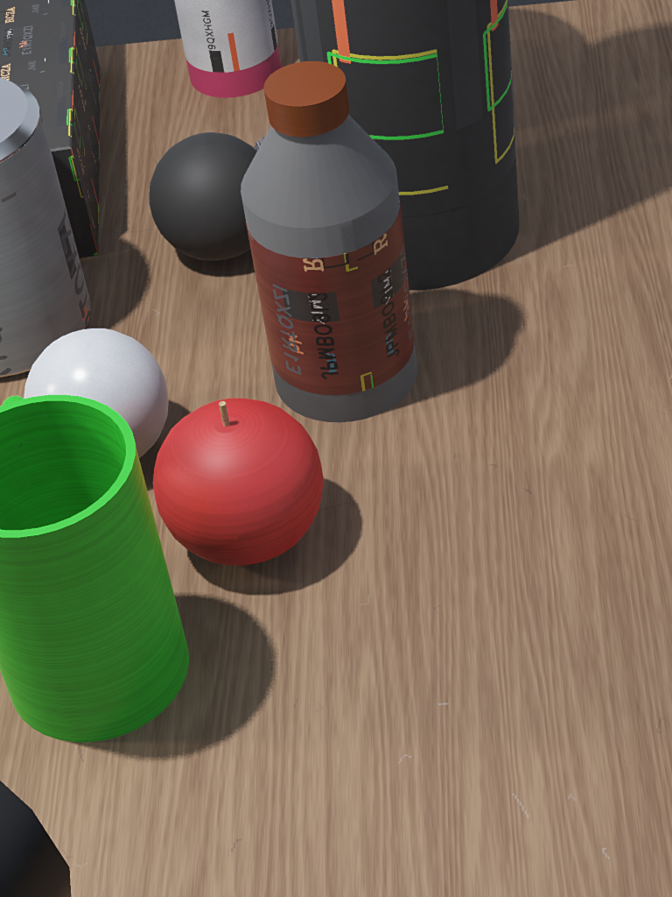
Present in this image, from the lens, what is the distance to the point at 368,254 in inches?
26.66

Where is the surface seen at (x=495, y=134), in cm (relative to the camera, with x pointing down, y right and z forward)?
(-13.1, 6.7, 75.0)

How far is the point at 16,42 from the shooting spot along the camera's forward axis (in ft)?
2.820

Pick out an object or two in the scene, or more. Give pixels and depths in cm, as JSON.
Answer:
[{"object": "ball", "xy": [203, 195], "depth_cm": 77.6}, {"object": "mug", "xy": [81, 574], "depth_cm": 57.0}]

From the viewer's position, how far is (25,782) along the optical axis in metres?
0.615

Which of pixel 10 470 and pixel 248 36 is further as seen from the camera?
pixel 248 36

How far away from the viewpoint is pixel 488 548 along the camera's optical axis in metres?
0.670

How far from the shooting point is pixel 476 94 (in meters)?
0.728

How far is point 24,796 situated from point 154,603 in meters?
0.080

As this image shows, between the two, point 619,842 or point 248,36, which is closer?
point 619,842

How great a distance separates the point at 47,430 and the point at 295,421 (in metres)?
0.099

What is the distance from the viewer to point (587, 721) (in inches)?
23.92

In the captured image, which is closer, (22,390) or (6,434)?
(6,434)

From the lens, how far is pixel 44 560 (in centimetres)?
56.2

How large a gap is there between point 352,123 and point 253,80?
25.8 centimetres

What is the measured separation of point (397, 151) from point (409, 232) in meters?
0.041

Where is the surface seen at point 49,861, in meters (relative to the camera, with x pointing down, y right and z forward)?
(0.086, -0.060, 0.377)

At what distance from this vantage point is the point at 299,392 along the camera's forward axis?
0.726 meters
